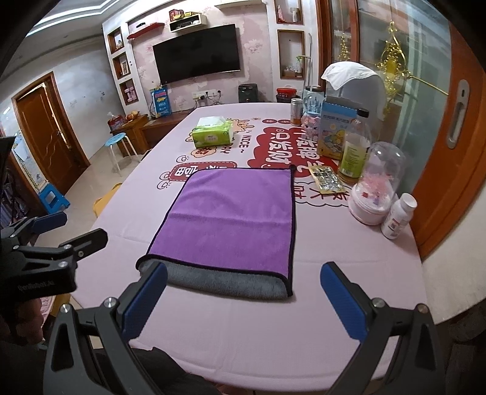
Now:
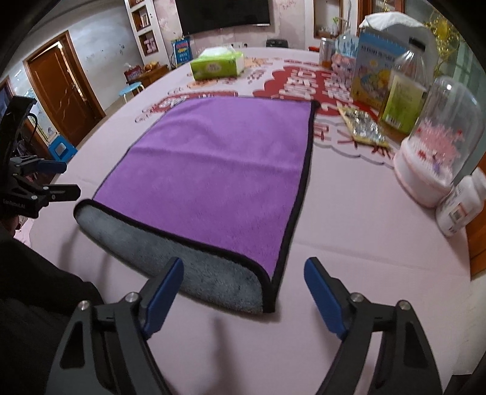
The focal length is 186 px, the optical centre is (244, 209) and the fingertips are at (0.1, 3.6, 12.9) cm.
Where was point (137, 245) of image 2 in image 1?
[209, 278]
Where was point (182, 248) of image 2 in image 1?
[238, 274]
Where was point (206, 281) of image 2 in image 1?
[256, 288]
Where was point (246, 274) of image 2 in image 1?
[275, 280]
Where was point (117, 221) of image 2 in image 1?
[185, 266]
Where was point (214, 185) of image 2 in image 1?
[243, 237]
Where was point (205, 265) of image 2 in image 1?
[254, 280]
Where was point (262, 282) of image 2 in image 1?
[284, 282]
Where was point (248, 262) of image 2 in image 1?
[275, 274]
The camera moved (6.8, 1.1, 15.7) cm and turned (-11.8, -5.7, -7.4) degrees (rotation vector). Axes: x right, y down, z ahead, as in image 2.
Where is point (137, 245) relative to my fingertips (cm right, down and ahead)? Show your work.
In image 1: (209, 278)
Lens distortion: too large to triangulate
Depth by eye ~ 16.9 cm
Right of the camera ~ -11.2 cm
Down from the camera ~ 3.8 cm
Offset = (right, down, depth) - fingertips = (-11.2, 3.8, 16.9) - (0.1, 3.6, 12.9) = (-11.3, 0.2, 4.0) cm
Would closing now pinch that exact spot? no
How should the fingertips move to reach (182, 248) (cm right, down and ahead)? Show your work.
In image 1: (238, 274)
Lens distortion: small
With the camera's turn undone = (238, 274) rotated by (11.8, 5.7, 7.4) degrees = (251, 233)
Disparity in x = 251 - 182 = 69 px
Pixels from centre = 251 - 244 = 7 px
Depth = (focal length * move right - pixels from centre * move ahead) / disparity = (186 * 6.8 - 7 * 15.7) / 69 = (1264.8 - 109.9) / 69 = 1154.9 / 69 = 16.7 cm
Right of the camera ~ -5.8 cm
Down from the camera ~ 3.7 cm
Offset = (right, down, depth) - fingertips = (-5.8, 3.7, 16.7) - (0.1, 3.6, 12.9) = (-5.9, 0.1, 3.8) cm
Would closing now pinch that exact spot? no
